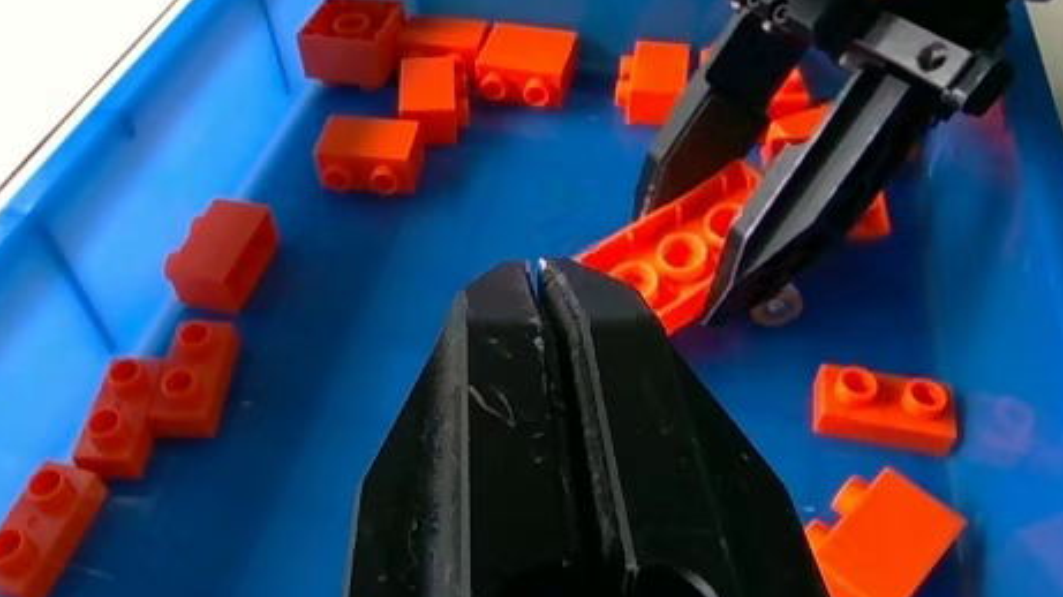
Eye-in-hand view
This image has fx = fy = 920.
the orange brick at (434, 84) depth (from camera)	11.8 inches
true width of the orange brick at (434, 84)	0.9 inches
